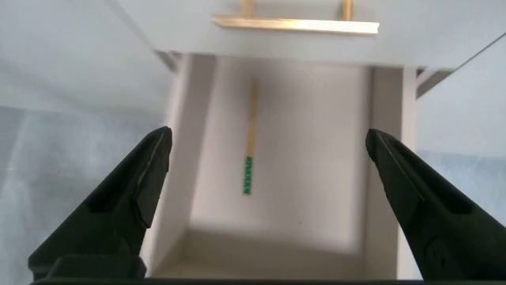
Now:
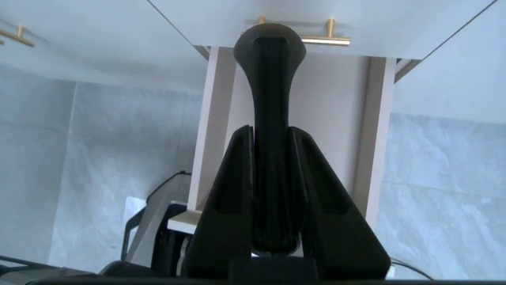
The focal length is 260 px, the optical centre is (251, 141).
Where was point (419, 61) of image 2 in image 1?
[450, 71]
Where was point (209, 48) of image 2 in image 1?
[177, 56]
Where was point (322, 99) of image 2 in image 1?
[320, 125]
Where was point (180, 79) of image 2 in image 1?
[145, 104]
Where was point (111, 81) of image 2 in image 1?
[66, 109]
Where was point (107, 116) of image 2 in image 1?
[61, 150]
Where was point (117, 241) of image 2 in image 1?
out of view
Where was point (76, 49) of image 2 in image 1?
[2, 57]
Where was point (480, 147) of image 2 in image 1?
[493, 187]
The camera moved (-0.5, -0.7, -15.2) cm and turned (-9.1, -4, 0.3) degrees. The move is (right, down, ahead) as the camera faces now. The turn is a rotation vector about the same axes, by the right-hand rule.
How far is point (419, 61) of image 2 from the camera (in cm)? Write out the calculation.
In image 1: (450, 71)
Lens distortion: small
Without the rotation = (450, 71) rotated by (9.1, 4, -0.3) degrees = (494, 17)
Parallax in x = 494 - 419 = 75 px
Pixels from centre = 494 - 251 = 243 px
Depth = (focal length * move right - pixels from centre * move ahead) / parallax = (260 * (-0.5) - 243 * (-15.2)) / 75 = (-130 - (-3693.6)) / 75 = 3563.6 / 75 = 47.5 cm
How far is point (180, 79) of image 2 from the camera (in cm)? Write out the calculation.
In image 1: (145, 104)
Lens distortion: small
Without the rotation = (145, 104) rotated by (9.1, 4, -0.3) degrees = (162, 63)
Parallax in x = 162 - 180 = -18 px
Pixels from centre = 162 - 251 = -89 px
Depth = (focal length * move right - pixels from centre * move ahead) / parallax = (260 * (-0.5) - (-89) * (-15.2)) / (-18) = (-130 - 1352.8) / (-18) = -1482.8 / (-18) = 82.4 cm
